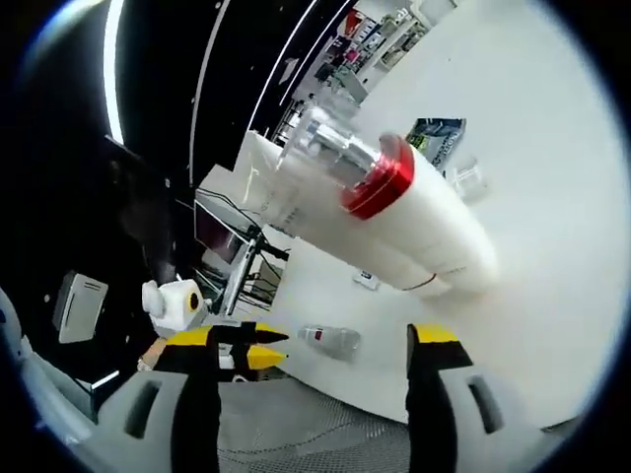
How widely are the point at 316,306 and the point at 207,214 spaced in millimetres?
505

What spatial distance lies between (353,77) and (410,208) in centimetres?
207.5

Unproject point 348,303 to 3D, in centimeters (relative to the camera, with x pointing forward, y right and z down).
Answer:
(27.6, 5.1, 9.4)

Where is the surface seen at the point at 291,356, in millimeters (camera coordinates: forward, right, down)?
(336, -39, 223)

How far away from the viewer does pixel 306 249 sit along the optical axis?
0.558 m

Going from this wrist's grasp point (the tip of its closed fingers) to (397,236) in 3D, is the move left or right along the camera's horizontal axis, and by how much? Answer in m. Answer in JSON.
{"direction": "right", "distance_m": 0.029}

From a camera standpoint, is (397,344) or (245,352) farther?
(245,352)

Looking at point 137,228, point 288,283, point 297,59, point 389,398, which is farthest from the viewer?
point 297,59

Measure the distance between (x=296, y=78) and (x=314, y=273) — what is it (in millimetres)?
5954

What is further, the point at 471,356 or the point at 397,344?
the point at 397,344

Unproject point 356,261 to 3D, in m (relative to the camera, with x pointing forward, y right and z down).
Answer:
(0.137, 0.030, 0.018)

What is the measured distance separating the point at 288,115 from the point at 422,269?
6.235 m

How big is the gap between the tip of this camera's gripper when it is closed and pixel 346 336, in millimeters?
129

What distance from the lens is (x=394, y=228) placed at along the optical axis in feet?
0.291

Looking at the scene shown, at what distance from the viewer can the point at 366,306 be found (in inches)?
9.38

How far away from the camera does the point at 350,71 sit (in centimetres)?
145.9

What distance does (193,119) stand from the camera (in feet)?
8.426

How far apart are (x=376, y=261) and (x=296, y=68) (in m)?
6.066

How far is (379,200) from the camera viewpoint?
0.262 ft

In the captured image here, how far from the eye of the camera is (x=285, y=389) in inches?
10.30

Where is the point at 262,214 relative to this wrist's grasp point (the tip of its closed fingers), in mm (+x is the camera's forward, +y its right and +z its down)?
(6, -44, -69)

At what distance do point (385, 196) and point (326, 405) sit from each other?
257 millimetres

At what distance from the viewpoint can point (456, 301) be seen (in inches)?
5.28

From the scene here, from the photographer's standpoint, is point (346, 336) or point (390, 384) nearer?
point (390, 384)

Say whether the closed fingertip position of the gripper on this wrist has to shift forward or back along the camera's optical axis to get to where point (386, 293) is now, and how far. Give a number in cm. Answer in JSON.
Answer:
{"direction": "forward", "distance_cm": 9.1}

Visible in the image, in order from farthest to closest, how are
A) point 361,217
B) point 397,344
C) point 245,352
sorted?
1. point 245,352
2. point 397,344
3. point 361,217

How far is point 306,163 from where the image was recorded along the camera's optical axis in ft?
0.291
